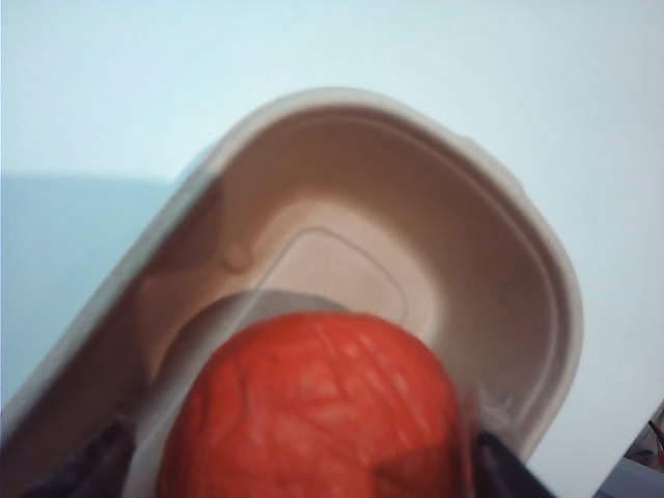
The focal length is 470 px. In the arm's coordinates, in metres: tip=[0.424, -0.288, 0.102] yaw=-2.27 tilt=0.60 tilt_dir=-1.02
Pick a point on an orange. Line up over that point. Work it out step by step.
Orange: at (311, 414)
Spot straight below the gripper: (294, 438)
Gap right in the image: about 0.003 m
Gap up in the image: about 0.006 m
Image right, in the arm's axes = (cos(yaw), sin(yaw)) = (cos(-2.27), sin(-2.27)) = (-0.644, -0.765)
Image up, in the arm's axes = (-sin(yaw), cos(yaw)) = (0.765, -0.644)
Move = gap right * image right + gap up * image up = 0.003 * (-0.644, -0.765) + 0.006 * (0.765, -0.644) = (0.003, -0.006) m
Goal = tip + move = (0.424, -0.288) + (0.003, -0.006) = (0.427, -0.294) m
Distance to move = sqrt(0.003^2 + (-0.006)^2) = 0.007 m
Lined up to begin with (within 0.02 m)? 0.007 < 0.02, so yes
